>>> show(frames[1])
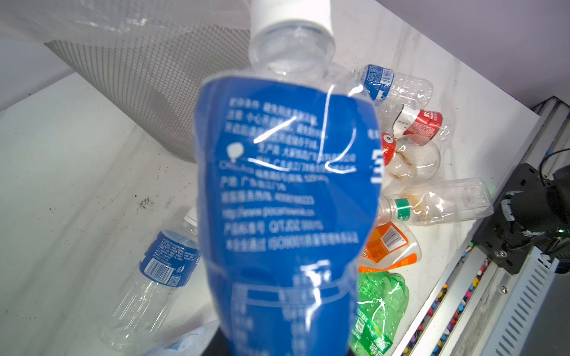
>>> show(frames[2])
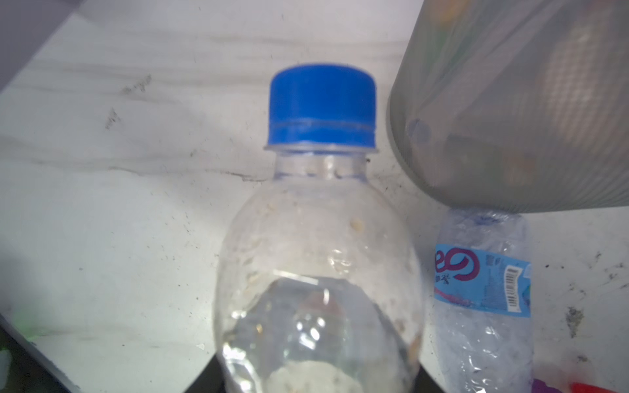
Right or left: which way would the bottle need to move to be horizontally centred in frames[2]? Left
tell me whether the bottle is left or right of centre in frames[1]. Left
